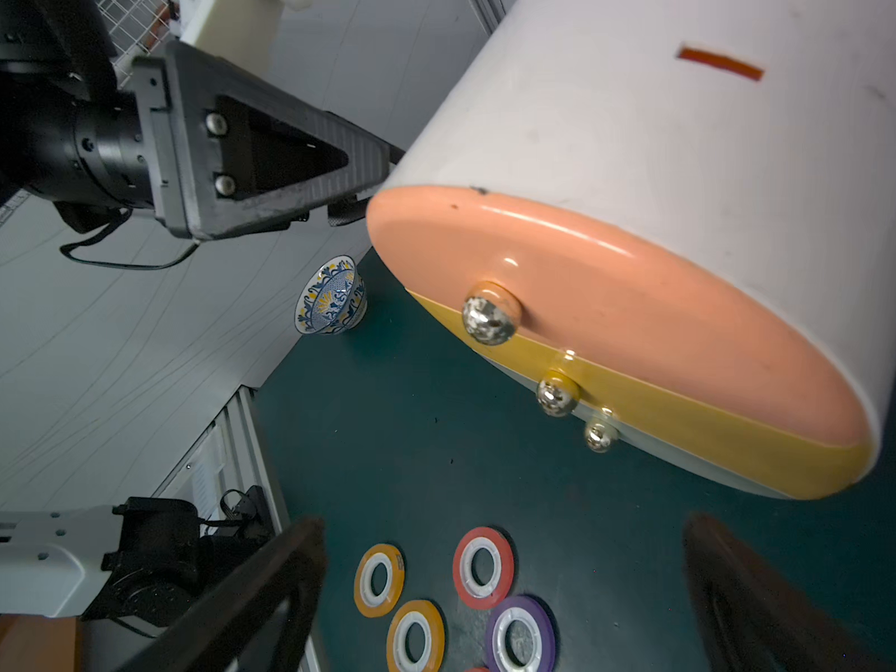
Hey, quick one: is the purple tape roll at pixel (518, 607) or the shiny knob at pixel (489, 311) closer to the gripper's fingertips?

shiny knob

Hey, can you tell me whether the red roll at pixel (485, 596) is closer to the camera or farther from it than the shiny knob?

farther

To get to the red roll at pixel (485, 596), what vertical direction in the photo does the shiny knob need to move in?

down

